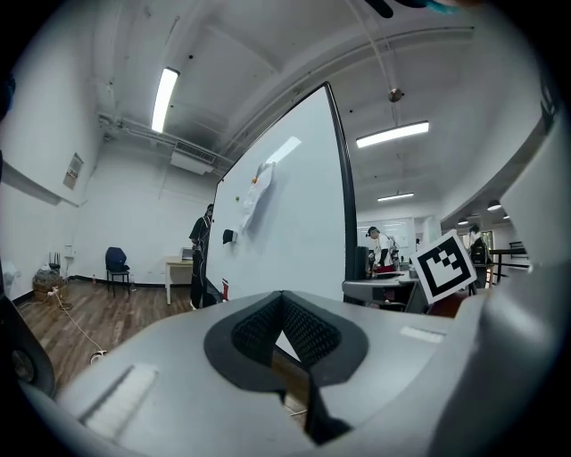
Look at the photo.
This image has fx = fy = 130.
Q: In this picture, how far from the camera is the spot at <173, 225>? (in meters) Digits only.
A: 2.576
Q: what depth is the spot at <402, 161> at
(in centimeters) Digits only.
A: 286.0
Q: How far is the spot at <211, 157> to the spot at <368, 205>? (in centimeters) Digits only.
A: 585.2
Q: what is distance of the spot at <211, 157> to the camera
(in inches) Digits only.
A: 101.6
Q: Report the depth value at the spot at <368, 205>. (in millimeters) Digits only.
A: 5200
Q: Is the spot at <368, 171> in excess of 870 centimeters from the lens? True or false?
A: false
